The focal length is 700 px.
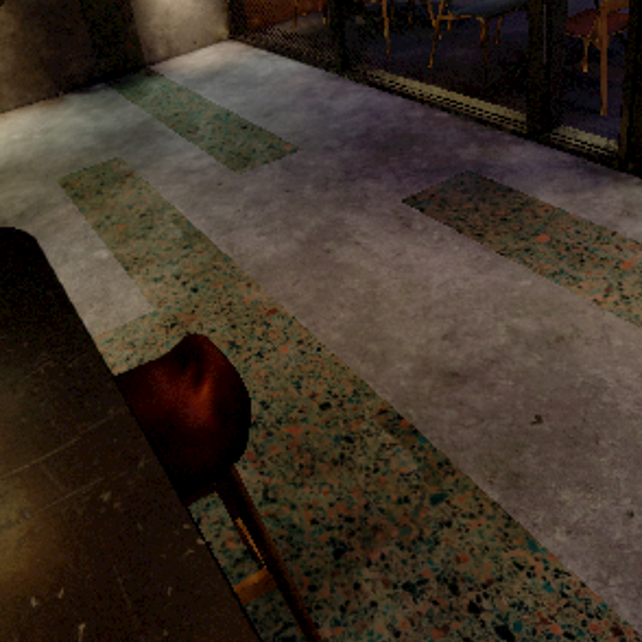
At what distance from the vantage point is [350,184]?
4160 millimetres

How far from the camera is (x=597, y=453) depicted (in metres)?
2.54

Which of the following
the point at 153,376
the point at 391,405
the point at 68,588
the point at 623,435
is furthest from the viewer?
the point at 391,405

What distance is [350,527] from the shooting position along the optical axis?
2.39 meters

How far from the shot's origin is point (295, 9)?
22.3 feet

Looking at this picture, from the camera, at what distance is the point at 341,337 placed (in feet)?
10.2

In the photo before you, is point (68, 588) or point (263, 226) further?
point (263, 226)

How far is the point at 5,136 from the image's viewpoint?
220 inches

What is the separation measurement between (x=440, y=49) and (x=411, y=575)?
15.7 ft

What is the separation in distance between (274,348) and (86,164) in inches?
105

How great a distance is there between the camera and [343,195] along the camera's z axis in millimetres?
4064

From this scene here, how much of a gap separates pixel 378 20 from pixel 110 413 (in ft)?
21.6

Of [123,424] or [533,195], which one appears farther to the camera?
[533,195]

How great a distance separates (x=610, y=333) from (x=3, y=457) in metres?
2.48

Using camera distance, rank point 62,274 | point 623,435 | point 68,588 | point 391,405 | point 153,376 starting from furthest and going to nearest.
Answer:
point 62,274 > point 391,405 > point 623,435 > point 153,376 > point 68,588

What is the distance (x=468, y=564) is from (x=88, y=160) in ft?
12.8

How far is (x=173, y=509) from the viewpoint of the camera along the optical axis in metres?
0.98

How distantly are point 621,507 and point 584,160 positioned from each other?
7.53 feet

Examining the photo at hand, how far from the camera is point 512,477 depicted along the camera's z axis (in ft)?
8.17

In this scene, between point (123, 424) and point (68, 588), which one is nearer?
point (68, 588)

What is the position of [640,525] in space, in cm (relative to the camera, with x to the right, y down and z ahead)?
(90, 56, 233)

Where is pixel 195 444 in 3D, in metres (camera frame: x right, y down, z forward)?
(-0.26, 0.24, 1.47)

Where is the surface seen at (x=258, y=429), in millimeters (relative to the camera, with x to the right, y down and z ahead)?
(-250, 386, 2735)
